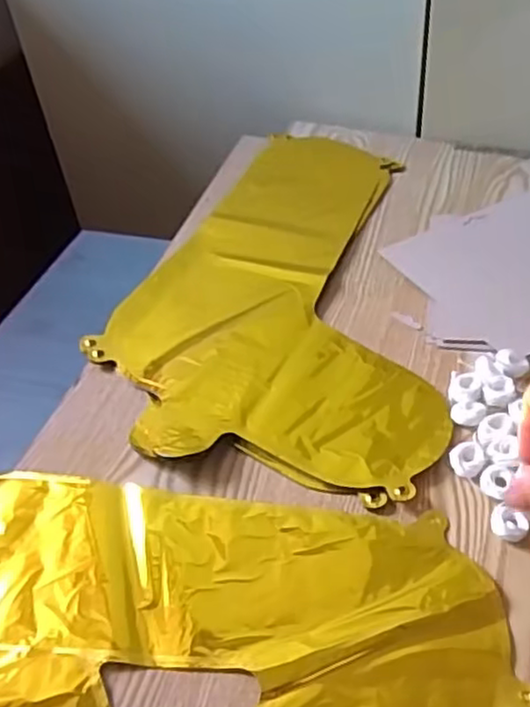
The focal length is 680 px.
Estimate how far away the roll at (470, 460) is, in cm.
40.3
